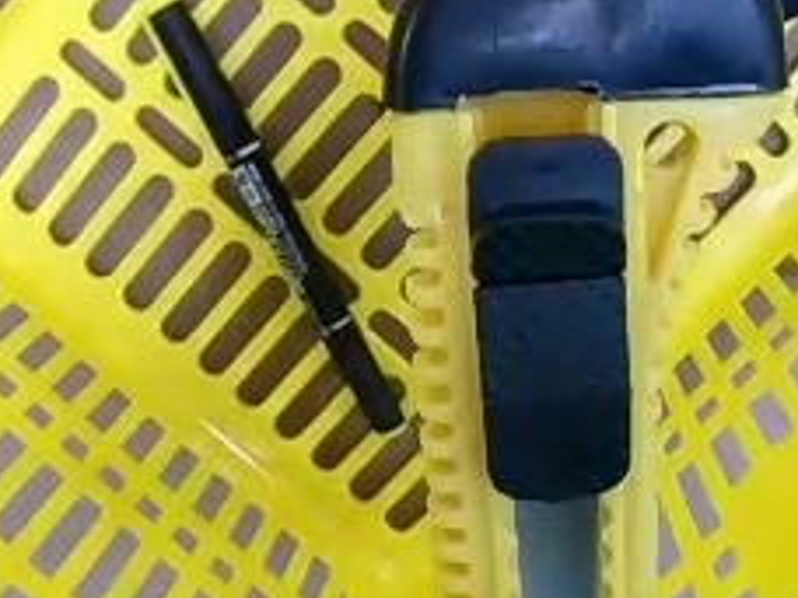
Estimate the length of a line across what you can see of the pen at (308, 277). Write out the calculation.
Physical span ≈ 12.4 cm
Edge pixels: (165, 9), (388, 425)
Apparent span = √((388 − 165)² + (425 − 9)²) = 472 px
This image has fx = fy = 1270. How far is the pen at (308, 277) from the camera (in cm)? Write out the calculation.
Distance from the camera = focal length × physical span / apparent span = 1270 × 12.4 / 472 = 33.4 cm
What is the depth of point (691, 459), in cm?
28.7
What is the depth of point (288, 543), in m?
0.344
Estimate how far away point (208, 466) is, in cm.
34.0
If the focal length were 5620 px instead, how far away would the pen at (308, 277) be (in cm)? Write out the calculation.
Distance from the camera = focal length × physical span / apparent span = 5620 × 12.4 / 472 = 147.6 cm
